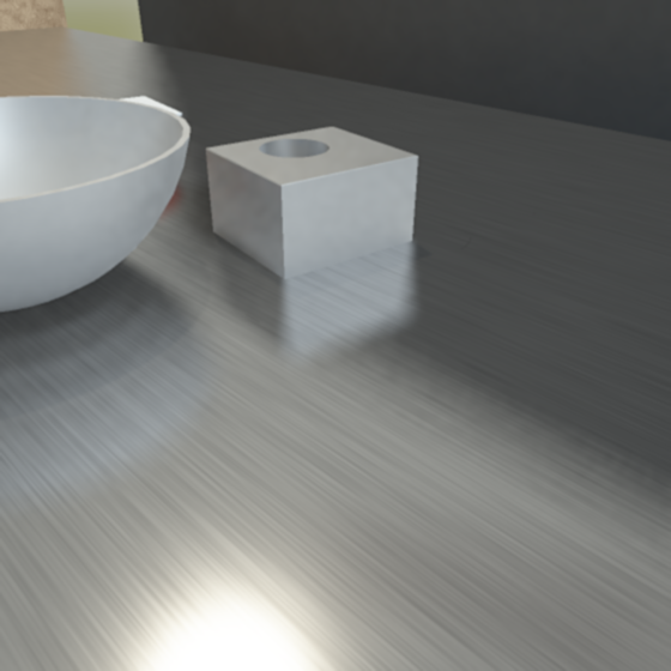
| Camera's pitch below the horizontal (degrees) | 31 |
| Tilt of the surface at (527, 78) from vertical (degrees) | 0 |
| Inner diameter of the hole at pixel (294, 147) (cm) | 3.6 |
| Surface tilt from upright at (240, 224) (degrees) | 0 |
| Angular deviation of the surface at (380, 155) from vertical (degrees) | 90 |
